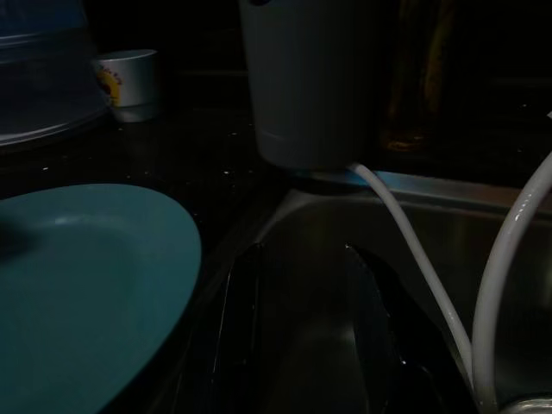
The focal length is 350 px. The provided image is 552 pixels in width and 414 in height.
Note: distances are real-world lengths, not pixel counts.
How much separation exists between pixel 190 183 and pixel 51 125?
0.23 m

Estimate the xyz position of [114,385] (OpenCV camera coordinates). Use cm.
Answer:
(-6.3, 7.2, 13.4)

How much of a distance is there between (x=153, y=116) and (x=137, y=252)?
0.971 ft

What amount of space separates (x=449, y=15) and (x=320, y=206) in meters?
0.19

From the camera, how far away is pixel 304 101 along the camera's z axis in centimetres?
28.0

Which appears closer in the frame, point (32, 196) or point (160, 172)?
point (32, 196)

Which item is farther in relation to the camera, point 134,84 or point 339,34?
point 134,84

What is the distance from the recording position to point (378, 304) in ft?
0.27

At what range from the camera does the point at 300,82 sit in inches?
10.69

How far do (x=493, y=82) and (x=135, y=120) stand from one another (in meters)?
0.42

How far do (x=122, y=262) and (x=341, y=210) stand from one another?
0.634 feet

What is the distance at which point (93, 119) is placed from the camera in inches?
17.70

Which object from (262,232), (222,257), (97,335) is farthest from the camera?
(262,232)

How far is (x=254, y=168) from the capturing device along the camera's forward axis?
0.33m

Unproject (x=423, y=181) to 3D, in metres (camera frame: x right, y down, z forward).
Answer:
(0.133, -0.017, 0.317)

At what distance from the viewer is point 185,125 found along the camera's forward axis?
43.9 cm

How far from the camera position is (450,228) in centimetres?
30.6

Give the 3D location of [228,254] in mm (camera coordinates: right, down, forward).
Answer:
(-35, 40, 256)

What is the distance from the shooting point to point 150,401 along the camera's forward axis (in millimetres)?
157

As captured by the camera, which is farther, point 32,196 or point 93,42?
point 93,42

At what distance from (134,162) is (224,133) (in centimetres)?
10.8

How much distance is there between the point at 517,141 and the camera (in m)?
0.33

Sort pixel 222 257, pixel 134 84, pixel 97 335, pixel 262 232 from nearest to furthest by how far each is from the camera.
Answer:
pixel 97 335, pixel 222 257, pixel 262 232, pixel 134 84
